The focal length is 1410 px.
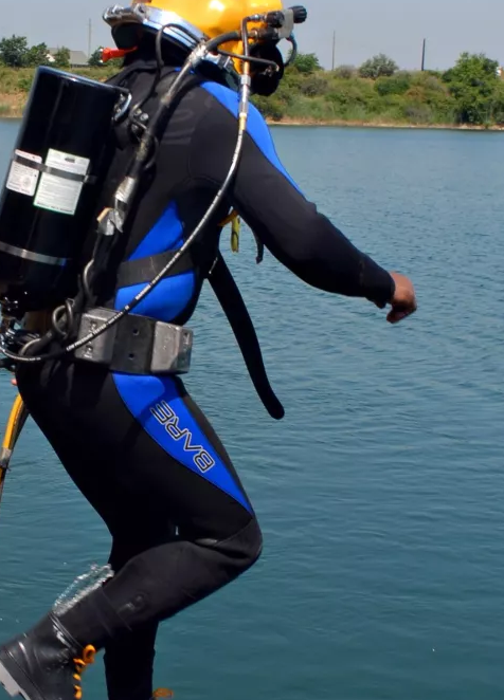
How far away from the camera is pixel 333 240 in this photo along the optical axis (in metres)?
3.47

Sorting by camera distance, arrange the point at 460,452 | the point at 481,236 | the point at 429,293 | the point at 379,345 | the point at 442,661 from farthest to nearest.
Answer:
the point at 481,236
the point at 429,293
the point at 379,345
the point at 460,452
the point at 442,661

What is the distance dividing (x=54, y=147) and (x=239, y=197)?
0.46m

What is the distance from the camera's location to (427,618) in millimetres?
6227

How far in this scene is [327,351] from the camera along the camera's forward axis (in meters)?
13.3

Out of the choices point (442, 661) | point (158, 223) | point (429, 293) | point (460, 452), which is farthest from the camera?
point (429, 293)

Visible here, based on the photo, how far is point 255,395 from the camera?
1102 cm

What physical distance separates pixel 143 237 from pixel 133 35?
581 mm

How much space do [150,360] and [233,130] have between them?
0.60m

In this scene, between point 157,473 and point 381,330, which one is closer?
point 157,473

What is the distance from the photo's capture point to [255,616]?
6.16 m

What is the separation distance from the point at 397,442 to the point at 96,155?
251 inches

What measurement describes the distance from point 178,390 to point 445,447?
5953mm

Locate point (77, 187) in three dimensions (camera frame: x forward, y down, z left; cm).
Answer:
(337, -39, 42)

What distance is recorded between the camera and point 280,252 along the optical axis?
136 inches

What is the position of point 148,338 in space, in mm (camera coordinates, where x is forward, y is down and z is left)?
(3525, -28, 259)

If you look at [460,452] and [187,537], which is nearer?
[187,537]

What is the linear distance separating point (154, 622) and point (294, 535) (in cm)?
360

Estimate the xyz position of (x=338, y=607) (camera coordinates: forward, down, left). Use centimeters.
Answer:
(631, 116, -39)

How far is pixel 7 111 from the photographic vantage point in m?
79.2

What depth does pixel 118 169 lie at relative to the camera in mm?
3459

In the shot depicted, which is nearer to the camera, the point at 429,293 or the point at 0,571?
the point at 0,571

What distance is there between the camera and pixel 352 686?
18.0 ft
